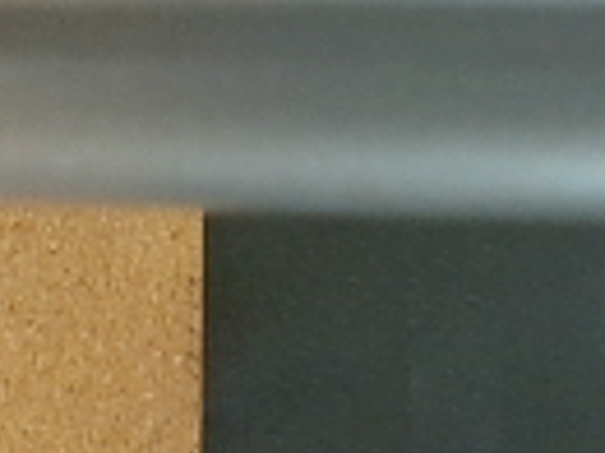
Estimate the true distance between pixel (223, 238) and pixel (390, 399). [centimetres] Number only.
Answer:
7.1
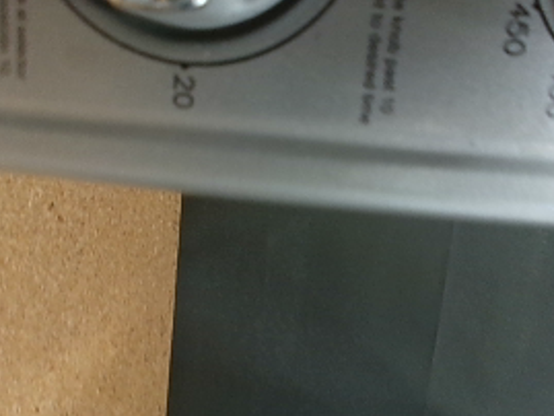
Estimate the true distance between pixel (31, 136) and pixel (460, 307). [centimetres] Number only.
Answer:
39.0
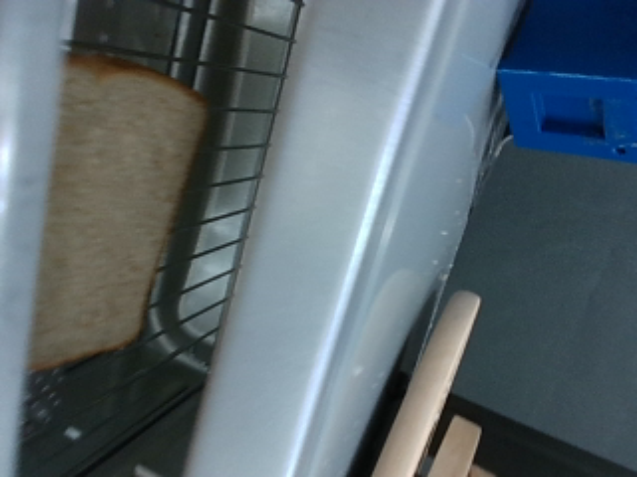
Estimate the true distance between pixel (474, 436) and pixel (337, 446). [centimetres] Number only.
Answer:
10.5
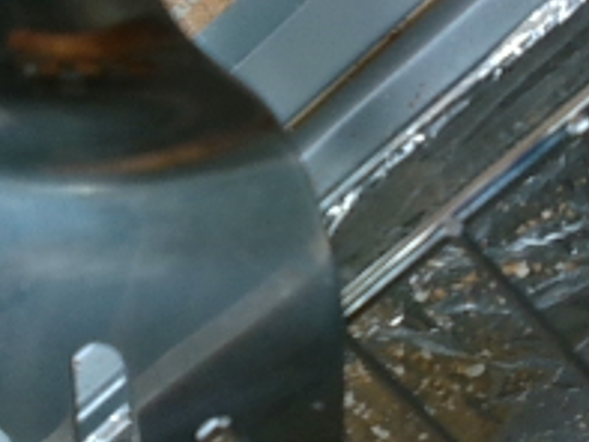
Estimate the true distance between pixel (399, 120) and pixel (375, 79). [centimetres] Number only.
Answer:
1.0
